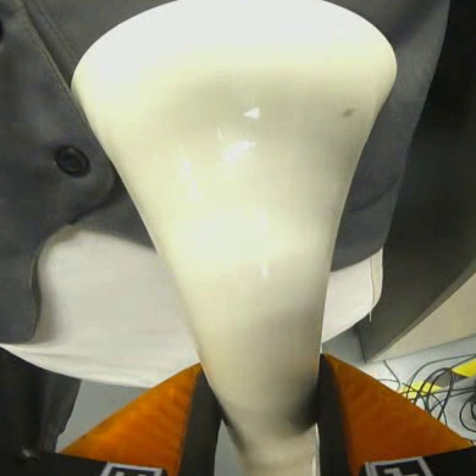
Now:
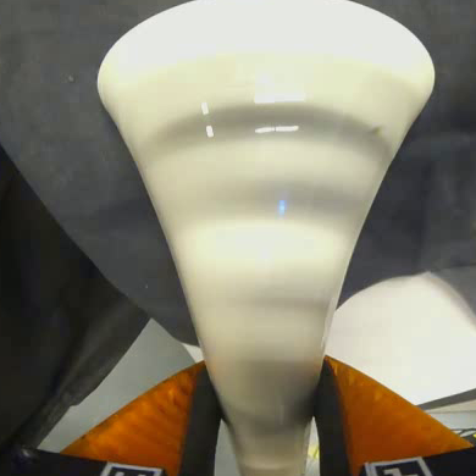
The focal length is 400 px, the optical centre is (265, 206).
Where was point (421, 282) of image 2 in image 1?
[82, 240]
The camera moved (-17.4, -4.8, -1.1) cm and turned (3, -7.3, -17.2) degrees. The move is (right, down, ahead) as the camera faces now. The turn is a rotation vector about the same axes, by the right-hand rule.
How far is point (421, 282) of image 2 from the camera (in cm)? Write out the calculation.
Same point in image 1: (82, 240)
Lens distortion: too large to triangulate
Depth ~ 22.7 cm
